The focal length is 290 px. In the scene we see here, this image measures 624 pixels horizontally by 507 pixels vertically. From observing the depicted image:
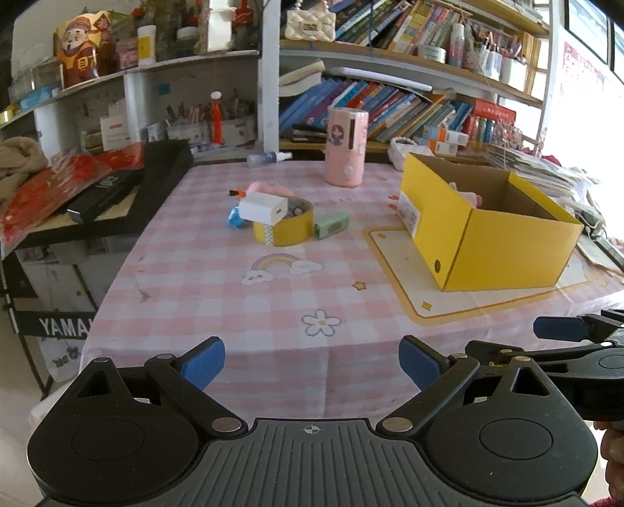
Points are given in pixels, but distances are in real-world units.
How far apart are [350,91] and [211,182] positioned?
465mm

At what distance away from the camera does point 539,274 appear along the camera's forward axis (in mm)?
336

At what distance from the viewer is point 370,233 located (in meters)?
0.45

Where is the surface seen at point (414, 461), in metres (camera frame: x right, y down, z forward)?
(0.020, 0.038, 0.047)

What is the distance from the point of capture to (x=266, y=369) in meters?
0.28

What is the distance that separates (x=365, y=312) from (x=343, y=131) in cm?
38.0

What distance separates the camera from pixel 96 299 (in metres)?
0.99

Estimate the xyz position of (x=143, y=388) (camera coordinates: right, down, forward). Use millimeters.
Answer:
(-56, 39, 78)

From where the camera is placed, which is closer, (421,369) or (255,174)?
(421,369)

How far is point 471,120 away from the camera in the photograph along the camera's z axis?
779 mm

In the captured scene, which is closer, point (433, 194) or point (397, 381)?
point (397, 381)

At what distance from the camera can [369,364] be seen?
11.61 inches

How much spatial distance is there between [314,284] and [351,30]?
2.311 ft

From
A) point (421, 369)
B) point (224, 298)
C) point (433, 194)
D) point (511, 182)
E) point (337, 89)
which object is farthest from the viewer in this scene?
point (337, 89)

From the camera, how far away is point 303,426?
6.0 cm

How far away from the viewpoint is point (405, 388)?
0.34m

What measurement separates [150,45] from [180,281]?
0.71 metres

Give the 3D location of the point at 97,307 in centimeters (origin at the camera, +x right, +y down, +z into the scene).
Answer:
(-94.3, 16.5, 101.5)

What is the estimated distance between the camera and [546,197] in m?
0.36

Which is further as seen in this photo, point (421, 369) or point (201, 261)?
point (201, 261)

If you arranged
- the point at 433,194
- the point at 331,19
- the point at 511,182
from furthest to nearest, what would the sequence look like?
the point at 331,19, the point at 511,182, the point at 433,194

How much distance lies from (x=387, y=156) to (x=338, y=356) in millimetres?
670

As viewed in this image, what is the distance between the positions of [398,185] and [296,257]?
1.209 feet
